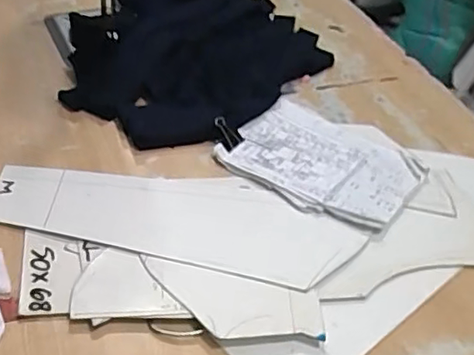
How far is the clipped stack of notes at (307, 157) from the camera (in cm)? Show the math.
Opposite edges: (236, 131), (411, 197)
Actual span ≈ 30.7 cm
Span in the image = √((411 − 236)² + (197 − 131)²) = 187 px
Focal length ≈ 560 px
Distance from the camera = focal length × actual span / span in the image = 560 × 30.7 / 187 = 91.9 cm
